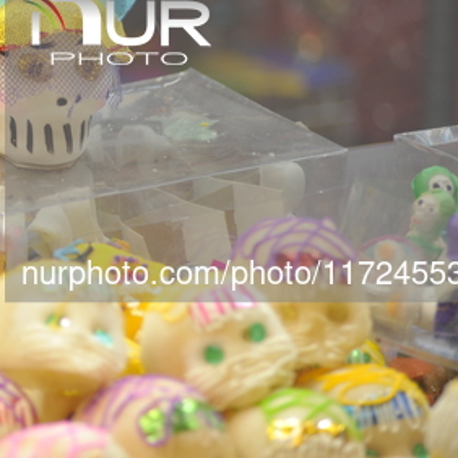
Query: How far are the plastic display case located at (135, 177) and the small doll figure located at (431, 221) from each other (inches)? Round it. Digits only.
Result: 6
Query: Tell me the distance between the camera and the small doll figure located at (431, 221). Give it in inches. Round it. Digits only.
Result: 31
